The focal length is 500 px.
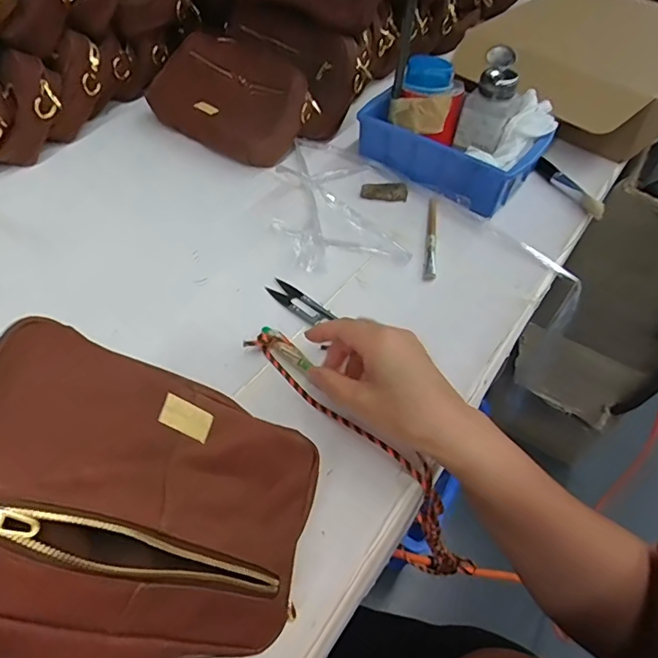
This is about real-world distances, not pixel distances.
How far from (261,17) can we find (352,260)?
367mm

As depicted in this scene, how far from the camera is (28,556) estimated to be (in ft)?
0.625

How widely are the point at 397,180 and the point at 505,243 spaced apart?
152 mm

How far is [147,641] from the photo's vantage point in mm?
220

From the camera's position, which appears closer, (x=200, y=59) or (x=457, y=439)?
(x=457, y=439)

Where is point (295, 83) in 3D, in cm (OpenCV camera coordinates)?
(-4.0, -28.8, 58.9)

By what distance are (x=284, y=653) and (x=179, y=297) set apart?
0.314 meters

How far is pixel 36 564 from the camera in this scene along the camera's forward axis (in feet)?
0.629

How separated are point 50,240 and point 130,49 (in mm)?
314

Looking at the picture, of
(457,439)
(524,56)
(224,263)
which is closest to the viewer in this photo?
(457,439)

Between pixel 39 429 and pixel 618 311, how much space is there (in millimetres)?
884

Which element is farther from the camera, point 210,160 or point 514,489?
point 210,160

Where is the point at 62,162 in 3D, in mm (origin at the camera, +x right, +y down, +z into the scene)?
(-312, -195, 587)

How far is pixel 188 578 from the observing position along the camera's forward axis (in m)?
0.226

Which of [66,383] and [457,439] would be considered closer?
[66,383]

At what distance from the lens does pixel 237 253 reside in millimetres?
510

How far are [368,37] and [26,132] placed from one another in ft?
1.405

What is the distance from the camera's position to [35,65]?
54.9cm

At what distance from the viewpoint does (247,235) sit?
0.527 metres

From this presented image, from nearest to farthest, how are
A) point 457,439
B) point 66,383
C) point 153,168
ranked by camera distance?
point 66,383, point 457,439, point 153,168

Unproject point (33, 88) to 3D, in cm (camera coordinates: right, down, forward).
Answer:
(-32.5, -26.4, 55.1)

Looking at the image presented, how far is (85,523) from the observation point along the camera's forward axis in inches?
7.88

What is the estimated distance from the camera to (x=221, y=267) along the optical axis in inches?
19.69
